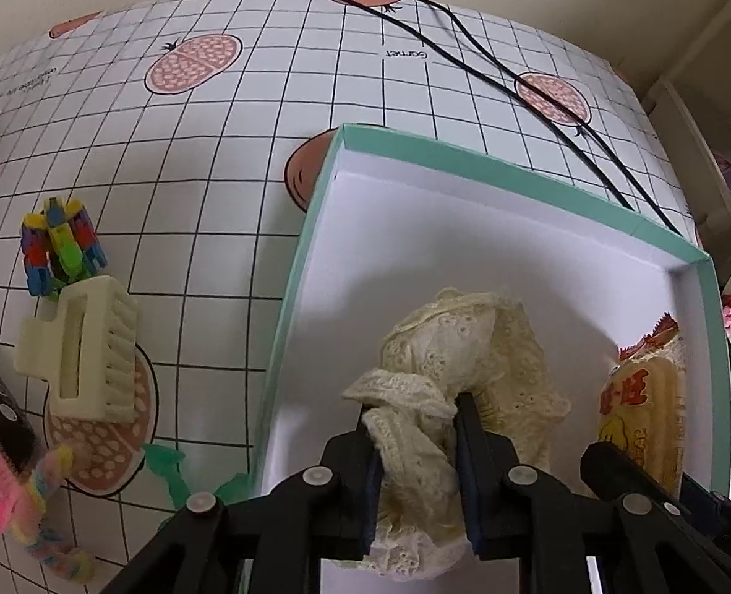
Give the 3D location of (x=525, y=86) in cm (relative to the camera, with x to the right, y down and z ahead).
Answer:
(11.2, -15.7, 23.2)

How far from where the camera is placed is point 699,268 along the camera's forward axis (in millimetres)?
171

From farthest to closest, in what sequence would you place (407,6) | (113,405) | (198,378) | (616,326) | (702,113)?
(702,113) > (407,6) > (616,326) > (198,378) > (113,405)

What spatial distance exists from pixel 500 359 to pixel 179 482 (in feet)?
0.417

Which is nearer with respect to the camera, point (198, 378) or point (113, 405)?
point (113, 405)

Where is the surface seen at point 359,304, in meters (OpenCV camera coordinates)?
(-0.003, 0.003, 0.155)

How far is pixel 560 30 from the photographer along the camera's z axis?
0.295m

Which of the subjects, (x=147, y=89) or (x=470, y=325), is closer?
(x=470, y=325)

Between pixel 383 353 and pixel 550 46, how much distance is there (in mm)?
331

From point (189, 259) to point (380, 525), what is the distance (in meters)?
0.129

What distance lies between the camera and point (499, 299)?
12.8 centimetres

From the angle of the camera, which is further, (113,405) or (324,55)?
(324,55)

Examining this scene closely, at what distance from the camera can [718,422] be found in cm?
13.5

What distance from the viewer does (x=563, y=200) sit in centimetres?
16.7

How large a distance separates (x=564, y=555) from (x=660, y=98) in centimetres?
50.4

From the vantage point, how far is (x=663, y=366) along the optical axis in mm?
109

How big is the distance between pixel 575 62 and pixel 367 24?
0.194 m

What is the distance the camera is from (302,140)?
0.184m

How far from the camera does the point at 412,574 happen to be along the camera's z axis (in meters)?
0.101

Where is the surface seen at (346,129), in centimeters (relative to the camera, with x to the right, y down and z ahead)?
(-1.0, -7.1, 15.1)

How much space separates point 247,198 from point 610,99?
0.310 meters

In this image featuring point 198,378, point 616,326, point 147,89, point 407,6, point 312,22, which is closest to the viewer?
point 198,378

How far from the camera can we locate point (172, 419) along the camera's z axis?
131 mm
